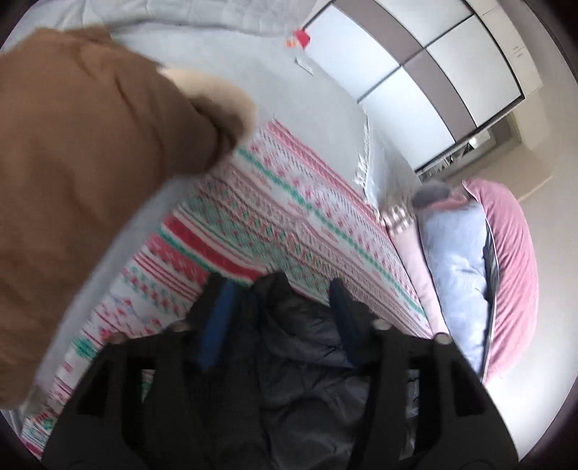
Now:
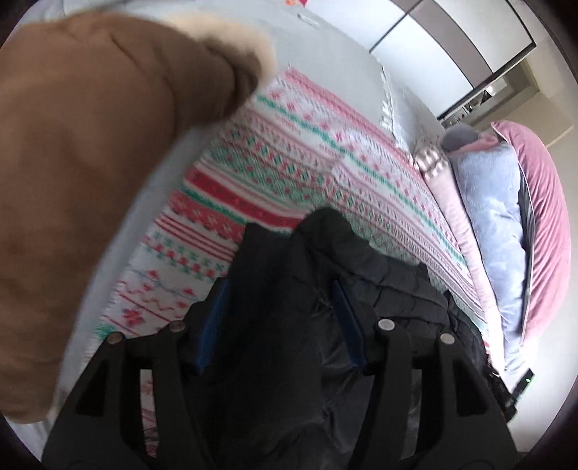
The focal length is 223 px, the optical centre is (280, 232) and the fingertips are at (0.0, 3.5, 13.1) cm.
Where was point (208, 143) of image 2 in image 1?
[187, 193]
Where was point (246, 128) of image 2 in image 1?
[223, 181]
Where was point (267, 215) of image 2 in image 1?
[230, 265]
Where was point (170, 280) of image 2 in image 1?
[141, 310]
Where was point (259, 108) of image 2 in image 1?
[237, 161]
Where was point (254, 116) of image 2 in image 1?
[231, 170]
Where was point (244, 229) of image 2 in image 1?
[208, 275]
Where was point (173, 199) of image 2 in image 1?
[151, 240]
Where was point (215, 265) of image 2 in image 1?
[180, 302]
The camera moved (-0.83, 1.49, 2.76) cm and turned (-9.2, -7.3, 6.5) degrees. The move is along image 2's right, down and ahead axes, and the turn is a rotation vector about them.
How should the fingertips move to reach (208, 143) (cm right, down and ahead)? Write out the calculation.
Match in image 1: (187, 193)
Lens distortion: too large to triangulate
Depth ≈ 18.2 cm
Right of the camera ≈ -6.5 cm
Down from the camera ≈ -8.0 cm
From the fingertips = (right, down, depth) − fingertips = (-6.5, -8.0, 18.2) − (0.0, 3.5, 13.1) = (-6.5, -11.5, 5.1) cm
Would closing now pinch that exact spot? no
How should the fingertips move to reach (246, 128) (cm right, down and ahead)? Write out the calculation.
Match in image 1: (223, 181)
Lens distortion: too large to triangulate
Depth ≈ 20.5 cm
Right of the camera ≈ -3.4 cm
Down from the camera ≈ -10.5 cm
From the fingertips = (right, down, depth) − fingertips = (-3.4, -10.5, 20.5) − (0.0, 3.5, 13.1) = (-3.4, -14.0, 7.4) cm
Would closing now pinch that exact spot? no
